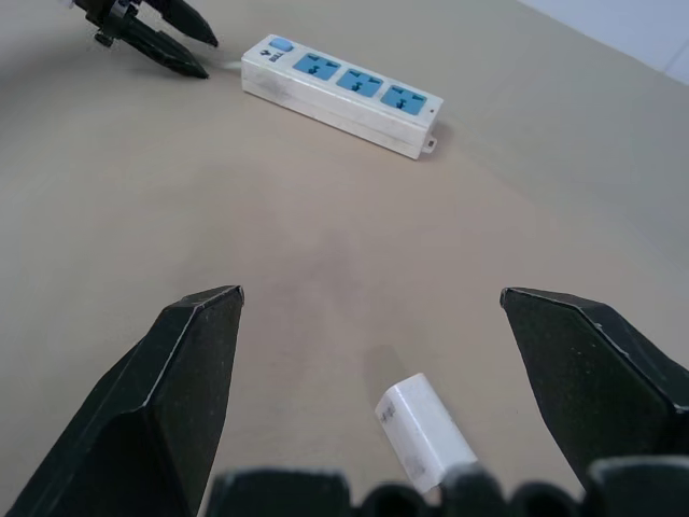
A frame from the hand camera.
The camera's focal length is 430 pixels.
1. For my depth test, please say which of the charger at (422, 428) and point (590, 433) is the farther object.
The charger at (422, 428)
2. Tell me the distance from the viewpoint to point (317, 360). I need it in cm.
Approx. 23.4 centimetres
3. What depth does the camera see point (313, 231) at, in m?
Approx. 0.289 metres
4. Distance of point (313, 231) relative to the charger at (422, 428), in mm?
Approx. 146 millimetres
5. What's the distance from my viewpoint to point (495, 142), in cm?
Approx. 39.0 centimetres
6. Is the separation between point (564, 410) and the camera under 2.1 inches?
Nope
